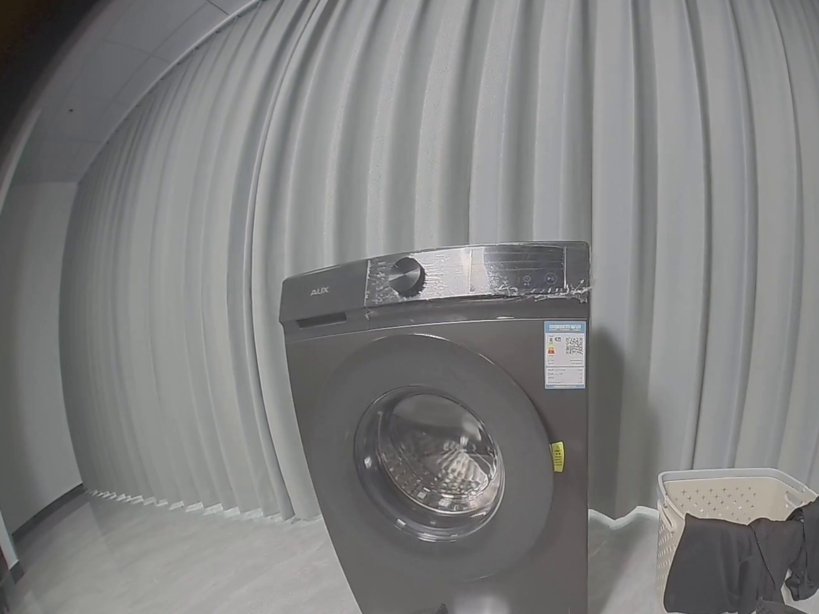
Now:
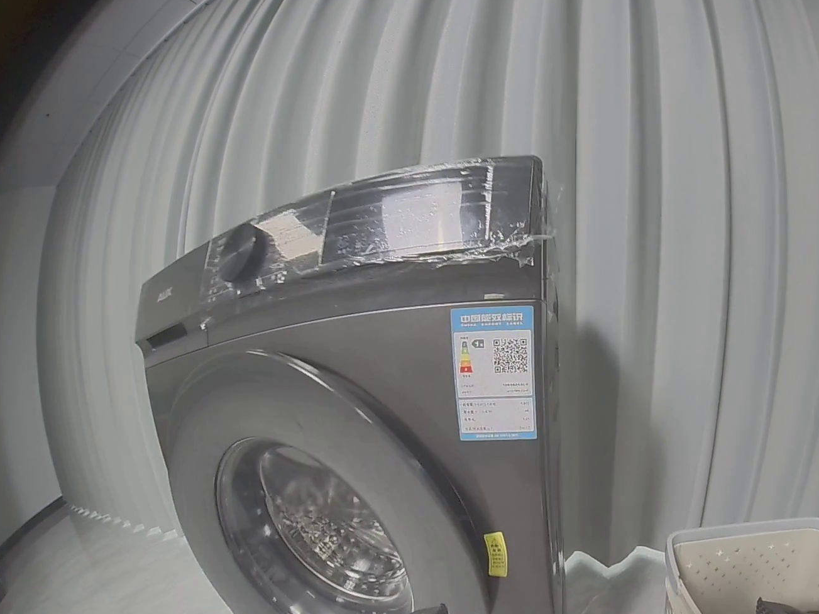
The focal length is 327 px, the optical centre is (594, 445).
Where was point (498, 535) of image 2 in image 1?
[559, 444]
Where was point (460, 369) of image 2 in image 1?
[548, 351]
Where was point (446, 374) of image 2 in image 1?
[540, 354]
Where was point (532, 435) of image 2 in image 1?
[582, 386]
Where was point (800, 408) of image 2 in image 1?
[769, 393]
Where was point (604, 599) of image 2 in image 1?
[612, 543]
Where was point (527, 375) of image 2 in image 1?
[581, 356]
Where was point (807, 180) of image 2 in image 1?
[776, 209]
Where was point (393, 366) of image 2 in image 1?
[510, 348]
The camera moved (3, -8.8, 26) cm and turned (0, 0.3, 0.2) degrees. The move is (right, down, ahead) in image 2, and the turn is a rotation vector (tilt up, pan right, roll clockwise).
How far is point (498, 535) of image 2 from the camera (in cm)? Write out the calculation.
Same point in image 1: (559, 444)
Lens distortion: small
With the camera's turn undone = (559, 444) rotated by (0, -0.3, -0.2) degrees = (557, 444)
Parallax in y = 444 − 535 = -91 px
Pixels from centre = 444 − 445 = -1 px
Depth = (focal length × move down − pixels from centre × move ahead) ÷ parallax = (327 × (-8.8) − (-1) × 26) ÷ (-91) = (-2877.6 − (-26)) ÷ (-91) = -2851.6 ÷ (-91) = 31.3 cm
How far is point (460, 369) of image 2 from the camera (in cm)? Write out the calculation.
Same point in image 1: (548, 351)
Lens distortion: too large to triangulate
Estimated depth ≈ 25.2 cm
